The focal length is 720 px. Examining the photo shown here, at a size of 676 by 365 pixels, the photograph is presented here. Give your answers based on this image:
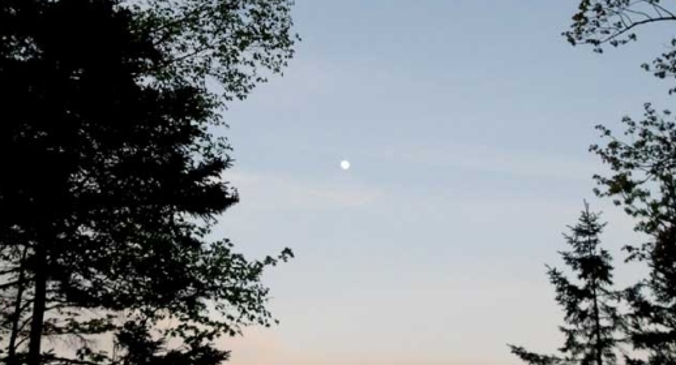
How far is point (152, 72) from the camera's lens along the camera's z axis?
61.3 feet

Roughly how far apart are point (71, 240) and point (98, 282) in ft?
4.61

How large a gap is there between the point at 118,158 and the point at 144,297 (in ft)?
9.46

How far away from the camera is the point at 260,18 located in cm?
1988

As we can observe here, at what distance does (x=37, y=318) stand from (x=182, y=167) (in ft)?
13.8

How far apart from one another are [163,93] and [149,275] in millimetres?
4752

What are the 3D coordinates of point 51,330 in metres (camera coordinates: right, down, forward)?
(-6.41, 3.33, 16.35)

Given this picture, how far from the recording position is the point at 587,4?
15.5 metres

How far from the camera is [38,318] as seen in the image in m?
14.0

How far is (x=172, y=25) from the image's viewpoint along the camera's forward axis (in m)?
19.0

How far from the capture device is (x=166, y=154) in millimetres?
15840

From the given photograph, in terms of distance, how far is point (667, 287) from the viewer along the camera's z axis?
2408 centimetres

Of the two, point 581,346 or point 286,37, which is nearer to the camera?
point 286,37

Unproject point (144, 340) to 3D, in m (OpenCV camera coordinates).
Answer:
(-4.05, 3.33, 15.15)

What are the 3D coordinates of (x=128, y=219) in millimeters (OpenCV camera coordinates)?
(-4219, 762, 14767)

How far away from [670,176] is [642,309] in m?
12.3

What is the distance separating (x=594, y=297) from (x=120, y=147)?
65.8 ft

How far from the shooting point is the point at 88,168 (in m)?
14.1

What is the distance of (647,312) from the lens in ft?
83.1
